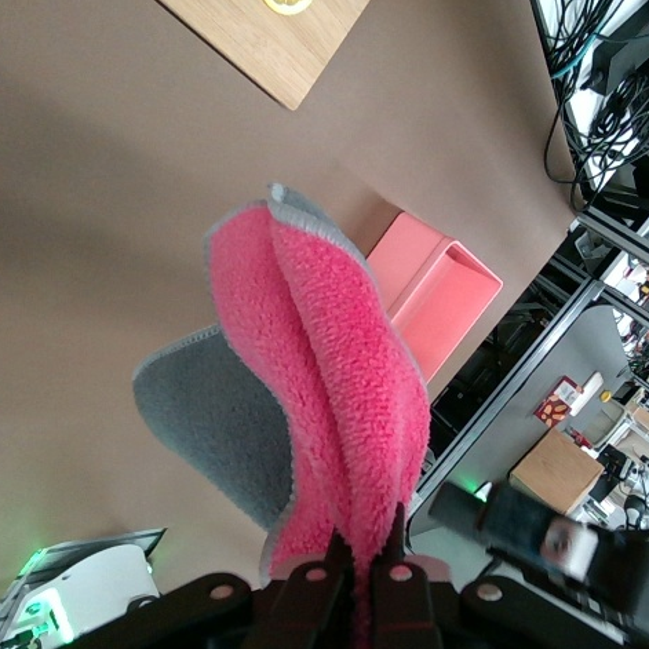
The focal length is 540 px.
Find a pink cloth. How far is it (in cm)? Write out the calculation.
Location: (303, 317)
Opposite edges: (290, 208), (367, 572)
Size in the image = √((367 − 290)² + (572 − 208)²) = 372 px
Real size ≈ 10.8 cm
Distance = focal length × real size ÷ size in the image = 540 × 10.8 ÷ 372 = 15.7 cm
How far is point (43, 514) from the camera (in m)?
0.629
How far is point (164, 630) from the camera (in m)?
0.097
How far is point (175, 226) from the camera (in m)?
0.517
